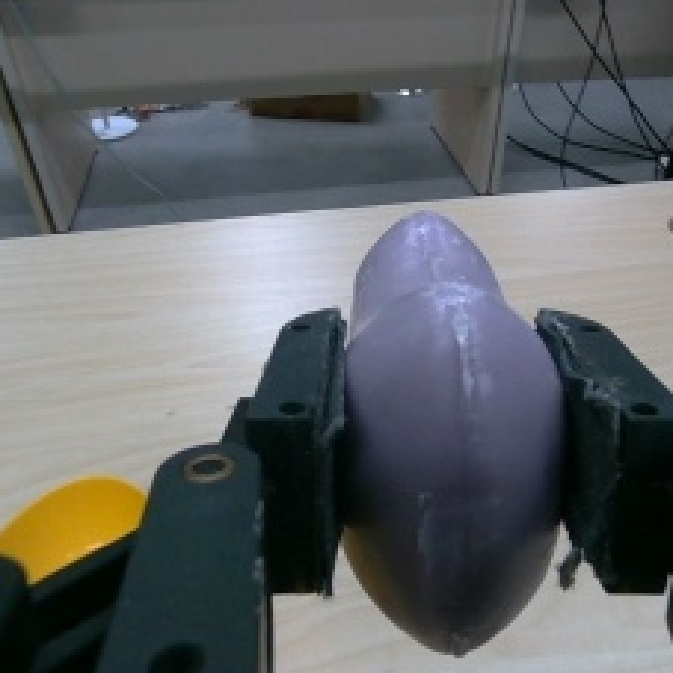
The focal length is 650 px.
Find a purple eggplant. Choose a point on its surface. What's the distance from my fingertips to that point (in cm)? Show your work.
Where the fingertips would meet: at (443, 360), depth: about 11.4 cm
Purple eggplant: at (452, 458), depth: about 7.5 cm
Forward = object depth - fingertip depth = 7.5 - 11.4 = -3.9 cm
Right of the fingertips: about -0.2 cm
Down from the fingertips: about 0.9 cm
Distance = sqrt(forward^2 + right^2 + down^2) = sqrt((-3.9)^2 + (-0.2)^2 + 0.9^2) = 4.0 cm
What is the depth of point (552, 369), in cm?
8.7
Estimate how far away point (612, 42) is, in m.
1.841
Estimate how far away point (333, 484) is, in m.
0.078
